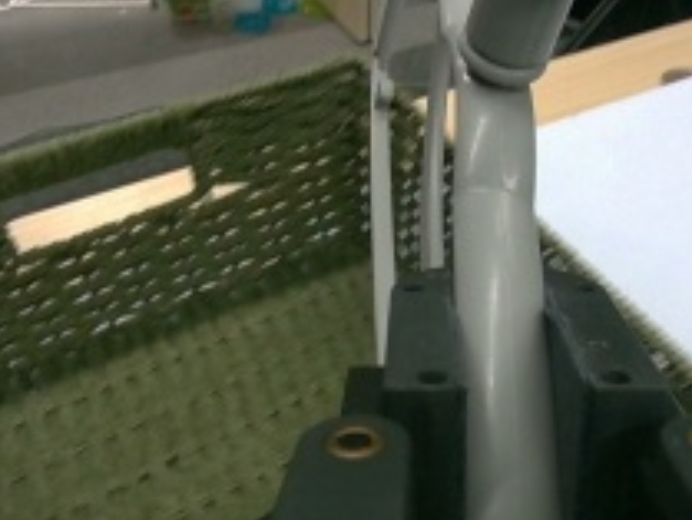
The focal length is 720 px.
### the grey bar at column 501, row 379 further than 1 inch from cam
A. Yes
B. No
A. Yes

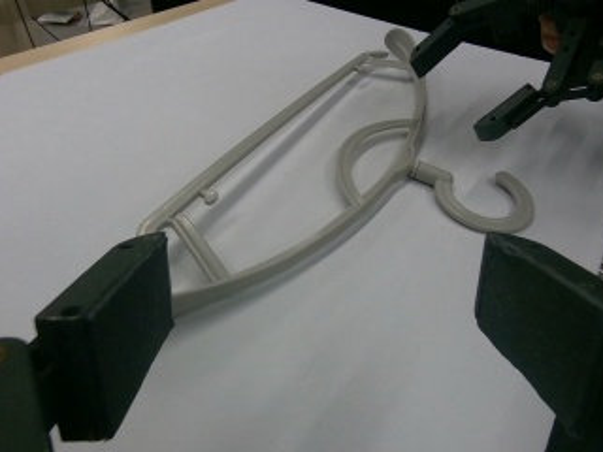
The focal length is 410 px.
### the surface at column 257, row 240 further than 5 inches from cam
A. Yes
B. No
A. Yes

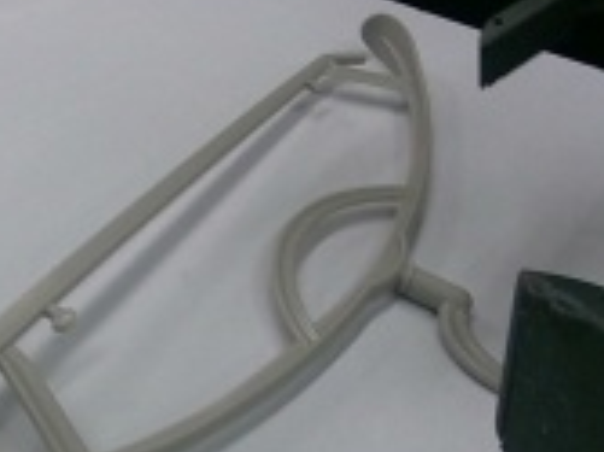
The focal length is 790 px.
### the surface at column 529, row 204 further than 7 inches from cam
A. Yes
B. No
A. Yes

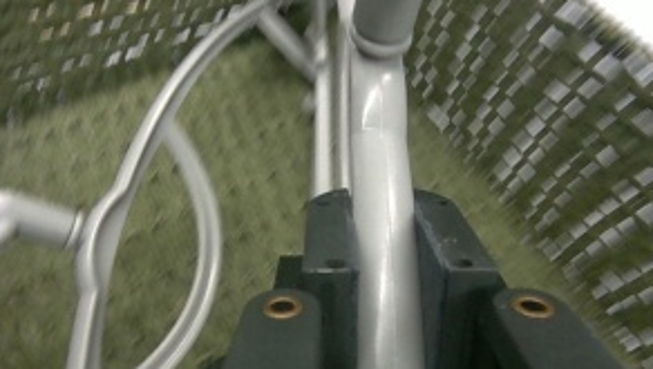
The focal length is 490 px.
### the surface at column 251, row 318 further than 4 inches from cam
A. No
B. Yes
A. No

